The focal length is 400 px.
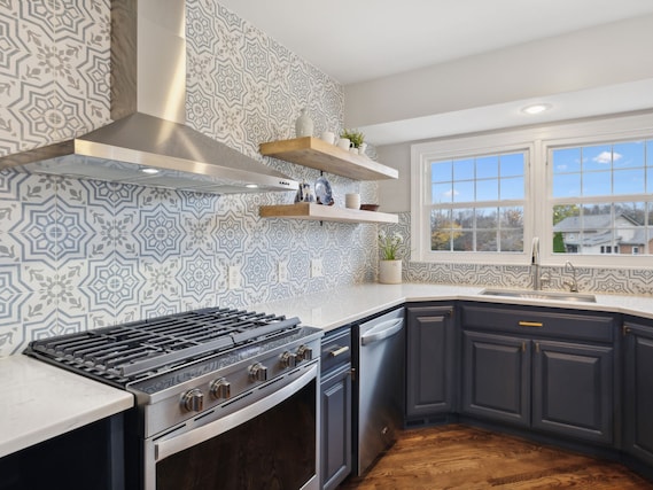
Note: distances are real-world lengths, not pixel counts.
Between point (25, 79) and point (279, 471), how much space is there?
164 cm

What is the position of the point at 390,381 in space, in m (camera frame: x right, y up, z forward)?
(0.39, -0.82, 2.38)

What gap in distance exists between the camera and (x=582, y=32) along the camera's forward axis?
2323 millimetres

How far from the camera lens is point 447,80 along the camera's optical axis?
2.78m

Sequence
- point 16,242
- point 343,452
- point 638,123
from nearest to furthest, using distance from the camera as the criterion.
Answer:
point 16,242, point 343,452, point 638,123

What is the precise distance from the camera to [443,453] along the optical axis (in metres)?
2.38

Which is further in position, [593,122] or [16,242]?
[593,122]

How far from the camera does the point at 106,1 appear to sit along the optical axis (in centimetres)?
163

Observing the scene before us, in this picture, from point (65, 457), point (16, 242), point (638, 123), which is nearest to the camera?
point (65, 457)

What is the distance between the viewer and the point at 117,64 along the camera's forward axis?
5.35ft

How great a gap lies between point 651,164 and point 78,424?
349 centimetres

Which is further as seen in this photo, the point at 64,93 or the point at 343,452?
the point at 343,452

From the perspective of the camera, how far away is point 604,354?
2.22 meters

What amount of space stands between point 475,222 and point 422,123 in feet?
3.20

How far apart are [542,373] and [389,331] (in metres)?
0.98

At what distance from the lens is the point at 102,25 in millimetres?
1618

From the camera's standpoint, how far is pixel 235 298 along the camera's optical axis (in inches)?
86.3

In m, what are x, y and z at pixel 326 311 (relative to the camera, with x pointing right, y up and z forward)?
(0.00, -0.35, 2.11)

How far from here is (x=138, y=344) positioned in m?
1.37

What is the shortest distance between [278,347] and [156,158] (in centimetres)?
75

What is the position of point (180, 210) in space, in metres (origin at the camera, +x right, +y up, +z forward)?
(-0.68, 0.16, 1.90)

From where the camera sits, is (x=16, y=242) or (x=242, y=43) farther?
(x=242, y=43)

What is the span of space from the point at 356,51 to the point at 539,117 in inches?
56.1
